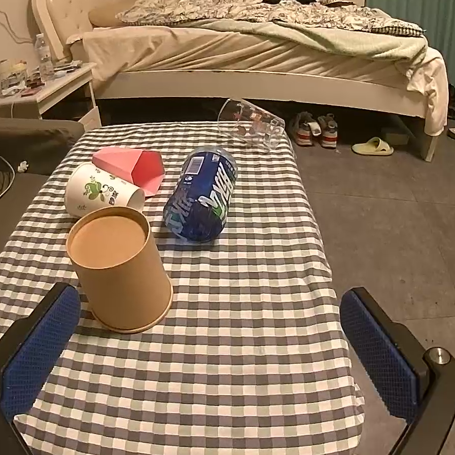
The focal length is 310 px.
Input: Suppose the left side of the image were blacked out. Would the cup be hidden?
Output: yes
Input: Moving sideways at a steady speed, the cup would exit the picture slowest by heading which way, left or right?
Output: right
